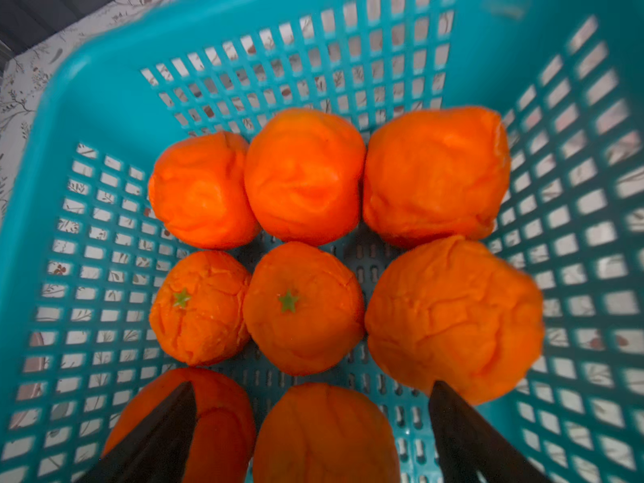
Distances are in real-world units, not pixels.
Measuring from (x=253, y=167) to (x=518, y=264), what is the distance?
5.31 inches

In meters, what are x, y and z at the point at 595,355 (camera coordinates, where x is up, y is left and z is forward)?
(-0.036, -0.093, 0.097)

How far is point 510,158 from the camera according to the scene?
0.406 feet

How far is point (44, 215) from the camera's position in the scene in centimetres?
12.4

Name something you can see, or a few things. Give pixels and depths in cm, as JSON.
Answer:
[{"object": "loose oranges", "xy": [302, 175], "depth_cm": 12.8}, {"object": "teal basket", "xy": [91, 83], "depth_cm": 13.6}]

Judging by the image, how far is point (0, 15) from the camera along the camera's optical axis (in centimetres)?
35.4

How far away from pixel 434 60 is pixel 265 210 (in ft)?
0.374

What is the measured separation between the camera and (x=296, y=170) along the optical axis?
0.129m

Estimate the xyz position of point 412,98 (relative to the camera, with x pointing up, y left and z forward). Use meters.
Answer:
(0.077, -0.052, 0.159)

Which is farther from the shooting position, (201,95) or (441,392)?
(201,95)

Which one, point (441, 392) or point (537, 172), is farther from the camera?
point (537, 172)

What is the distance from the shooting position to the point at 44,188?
0.124 m

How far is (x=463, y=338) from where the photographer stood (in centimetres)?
10.1

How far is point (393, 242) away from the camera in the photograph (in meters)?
0.151

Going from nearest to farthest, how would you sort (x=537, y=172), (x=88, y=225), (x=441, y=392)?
(x=441, y=392), (x=537, y=172), (x=88, y=225)

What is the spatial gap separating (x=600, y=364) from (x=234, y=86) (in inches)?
7.58

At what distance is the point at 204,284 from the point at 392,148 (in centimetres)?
11.7

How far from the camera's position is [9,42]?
0.381 metres
